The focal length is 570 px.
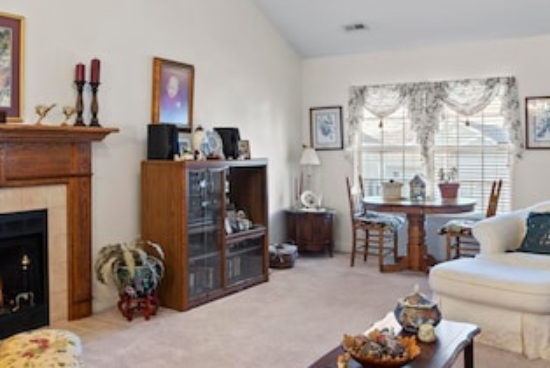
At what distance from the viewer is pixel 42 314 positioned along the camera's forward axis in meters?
4.03

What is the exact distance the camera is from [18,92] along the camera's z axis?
381 cm

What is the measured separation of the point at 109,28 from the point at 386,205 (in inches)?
131

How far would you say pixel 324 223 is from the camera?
6695 millimetres

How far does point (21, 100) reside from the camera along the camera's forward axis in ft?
12.6

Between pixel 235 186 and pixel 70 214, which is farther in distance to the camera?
pixel 235 186

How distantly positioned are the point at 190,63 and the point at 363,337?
11.5ft

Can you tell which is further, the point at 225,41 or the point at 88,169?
the point at 225,41

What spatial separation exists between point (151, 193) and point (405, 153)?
3295mm

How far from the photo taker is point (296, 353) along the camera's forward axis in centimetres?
369

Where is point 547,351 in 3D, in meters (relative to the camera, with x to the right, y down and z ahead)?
(1.66, 1.02, 3.69)

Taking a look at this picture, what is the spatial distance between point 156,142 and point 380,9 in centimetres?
279

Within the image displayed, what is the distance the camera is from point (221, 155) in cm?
524

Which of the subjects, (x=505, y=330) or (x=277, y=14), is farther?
(x=277, y=14)

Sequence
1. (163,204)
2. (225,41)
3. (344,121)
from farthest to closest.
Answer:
1. (344,121)
2. (225,41)
3. (163,204)

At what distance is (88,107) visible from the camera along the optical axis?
4340 mm

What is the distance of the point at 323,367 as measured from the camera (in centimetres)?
250

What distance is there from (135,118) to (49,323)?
1761mm

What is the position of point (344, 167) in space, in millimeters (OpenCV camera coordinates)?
(839, -221, 7082)

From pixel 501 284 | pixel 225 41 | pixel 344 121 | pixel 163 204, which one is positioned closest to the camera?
pixel 501 284

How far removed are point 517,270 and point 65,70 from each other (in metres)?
3.54

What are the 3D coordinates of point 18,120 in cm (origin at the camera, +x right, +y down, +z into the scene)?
(-180, -45, 382)

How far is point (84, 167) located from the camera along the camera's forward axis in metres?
4.25
